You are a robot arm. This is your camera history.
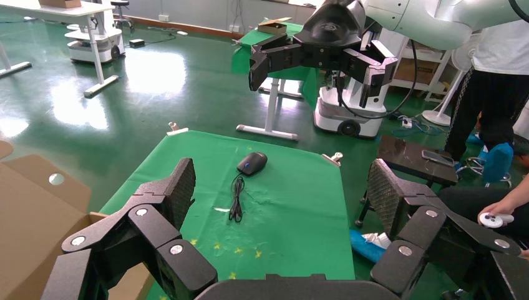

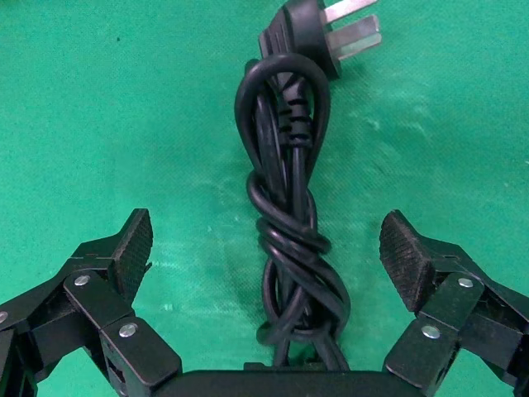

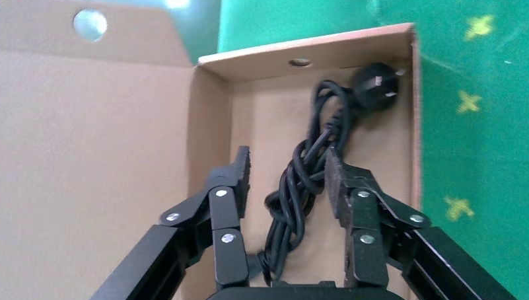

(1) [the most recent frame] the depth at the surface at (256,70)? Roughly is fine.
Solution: 25 cm
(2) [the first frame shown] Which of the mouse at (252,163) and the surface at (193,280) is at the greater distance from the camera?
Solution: the mouse at (252,163)
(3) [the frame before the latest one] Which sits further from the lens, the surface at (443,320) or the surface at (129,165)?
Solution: the surface at (129,165)
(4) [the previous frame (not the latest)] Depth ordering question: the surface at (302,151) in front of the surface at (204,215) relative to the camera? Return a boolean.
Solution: true
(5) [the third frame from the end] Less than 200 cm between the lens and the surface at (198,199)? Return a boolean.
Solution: true
